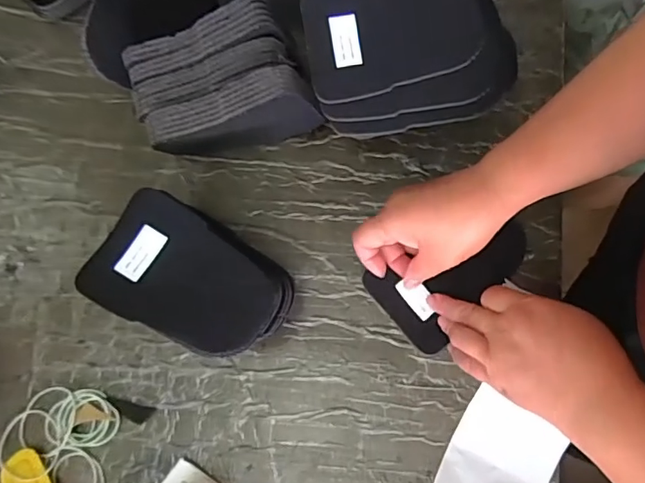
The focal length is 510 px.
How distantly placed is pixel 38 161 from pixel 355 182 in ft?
0.983

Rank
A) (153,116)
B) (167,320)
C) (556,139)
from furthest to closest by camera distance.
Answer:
(153,116)
(167,320)
(556,139)

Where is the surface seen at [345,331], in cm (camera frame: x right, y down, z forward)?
(2.2, 8.0, 45.0)

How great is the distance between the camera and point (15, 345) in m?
0.483

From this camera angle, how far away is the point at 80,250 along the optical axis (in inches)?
19.66

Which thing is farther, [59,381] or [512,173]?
[59,381]

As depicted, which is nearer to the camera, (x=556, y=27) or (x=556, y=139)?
(x=556, y=139)

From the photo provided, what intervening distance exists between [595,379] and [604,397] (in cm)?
1.2

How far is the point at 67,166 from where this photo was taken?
52.2cm

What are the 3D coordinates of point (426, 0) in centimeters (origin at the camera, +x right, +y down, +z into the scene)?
(8.5, -19.2, 41.2)

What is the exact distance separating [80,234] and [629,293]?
1.853 ft

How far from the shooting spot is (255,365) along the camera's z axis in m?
0.452

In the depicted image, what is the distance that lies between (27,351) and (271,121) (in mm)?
292

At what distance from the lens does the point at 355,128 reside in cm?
41.5

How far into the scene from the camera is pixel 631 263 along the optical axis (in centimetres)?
53.4

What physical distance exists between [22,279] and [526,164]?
0.444m

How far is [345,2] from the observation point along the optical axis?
1.363ft

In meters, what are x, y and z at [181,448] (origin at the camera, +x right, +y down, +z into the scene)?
(-0.117, 0.176, 0.443)

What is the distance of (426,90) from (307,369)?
25.3cm

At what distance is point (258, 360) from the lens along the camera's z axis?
1.486 feet

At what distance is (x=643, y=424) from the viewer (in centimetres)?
29.0

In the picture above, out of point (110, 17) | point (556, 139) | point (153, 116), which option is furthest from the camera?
point (110, 17)

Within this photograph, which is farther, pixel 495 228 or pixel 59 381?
pixel 59 381
